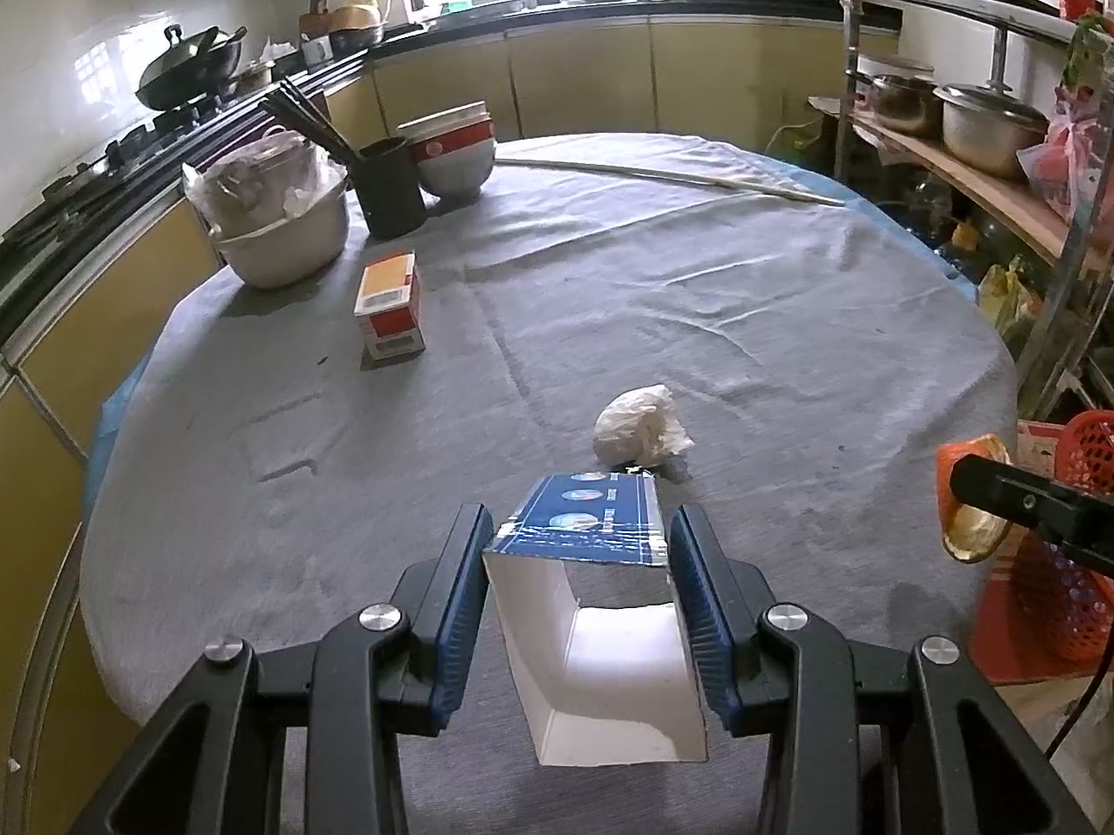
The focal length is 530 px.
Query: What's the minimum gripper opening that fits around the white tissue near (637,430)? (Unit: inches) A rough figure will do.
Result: ~2 inches.
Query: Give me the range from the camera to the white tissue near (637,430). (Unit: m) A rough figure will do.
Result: ~0.28 meters.
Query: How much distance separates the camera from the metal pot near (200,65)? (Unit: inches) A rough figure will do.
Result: ~33 inches.
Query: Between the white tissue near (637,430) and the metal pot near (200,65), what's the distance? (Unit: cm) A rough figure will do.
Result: ~130 centimeters.
